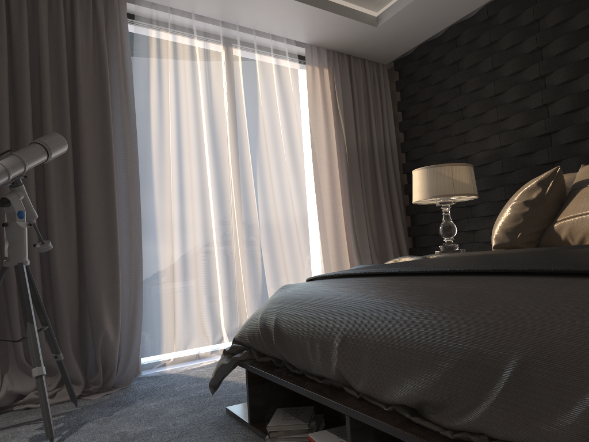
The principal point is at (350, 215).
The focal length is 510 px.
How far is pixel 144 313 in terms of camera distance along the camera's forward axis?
3.28 metres

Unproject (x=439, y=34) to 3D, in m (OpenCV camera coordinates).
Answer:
(0.78, -1.59, 4.43)

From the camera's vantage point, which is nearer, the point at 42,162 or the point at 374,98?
the point at 42,162

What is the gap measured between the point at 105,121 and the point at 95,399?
5.33 feet

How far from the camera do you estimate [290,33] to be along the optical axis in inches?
162

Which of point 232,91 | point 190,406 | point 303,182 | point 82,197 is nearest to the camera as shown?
point 190,406

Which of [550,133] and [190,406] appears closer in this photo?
[190,406]

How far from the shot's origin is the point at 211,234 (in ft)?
11.7

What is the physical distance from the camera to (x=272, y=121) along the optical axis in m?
4.06

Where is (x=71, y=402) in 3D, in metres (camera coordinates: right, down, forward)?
(-1.49, 0.99, 2.70)

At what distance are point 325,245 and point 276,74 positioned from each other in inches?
58.1

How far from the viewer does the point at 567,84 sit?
10.9 feet

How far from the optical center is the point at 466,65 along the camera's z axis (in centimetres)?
405

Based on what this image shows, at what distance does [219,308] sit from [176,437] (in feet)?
5.11

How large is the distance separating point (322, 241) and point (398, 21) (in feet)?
6.18

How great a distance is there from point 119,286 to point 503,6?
3267 millimetres

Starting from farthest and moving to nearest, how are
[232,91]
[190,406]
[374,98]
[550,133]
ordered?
[374,98] > [232,91] > [550,133] > [190,406]

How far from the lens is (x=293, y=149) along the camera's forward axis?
4176 millimetres

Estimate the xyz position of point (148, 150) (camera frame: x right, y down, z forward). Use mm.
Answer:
(-1355, -439, 3395)

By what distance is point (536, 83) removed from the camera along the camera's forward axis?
138 inches

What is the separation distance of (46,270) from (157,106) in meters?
1.28

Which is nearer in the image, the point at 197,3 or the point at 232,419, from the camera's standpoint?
the point at 232,419

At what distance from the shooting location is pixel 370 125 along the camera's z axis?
477cm
